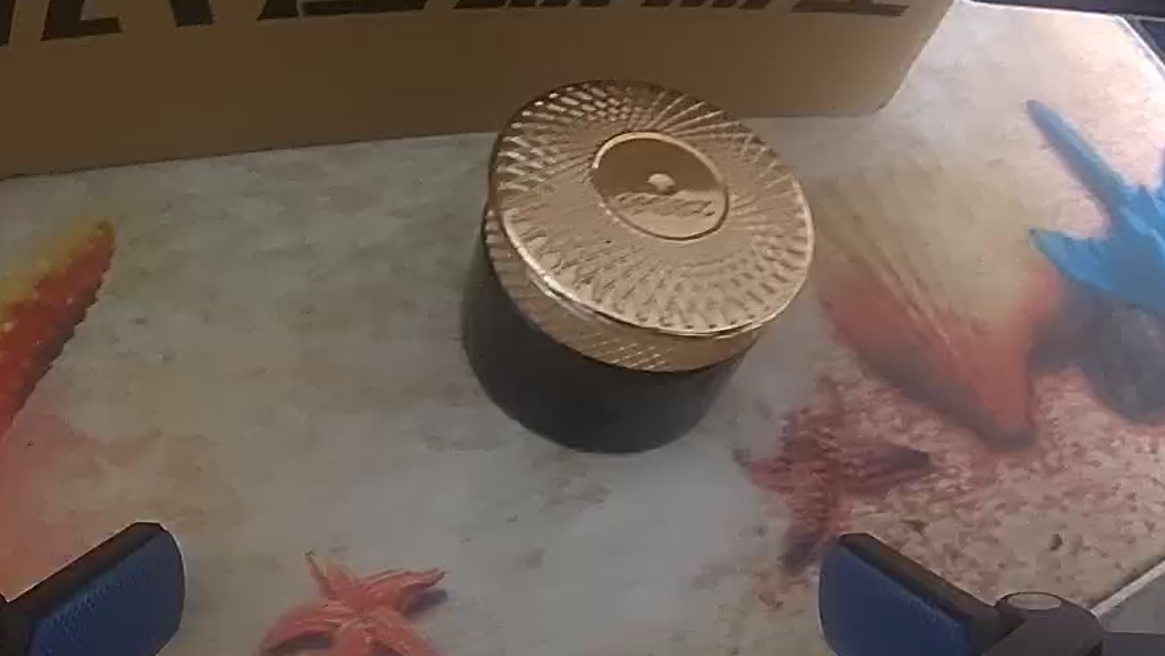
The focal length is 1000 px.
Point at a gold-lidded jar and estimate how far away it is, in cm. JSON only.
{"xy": [648, 236], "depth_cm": 15.2}
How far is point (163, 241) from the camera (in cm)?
18.6
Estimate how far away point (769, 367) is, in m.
0.195
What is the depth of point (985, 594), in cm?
17.3
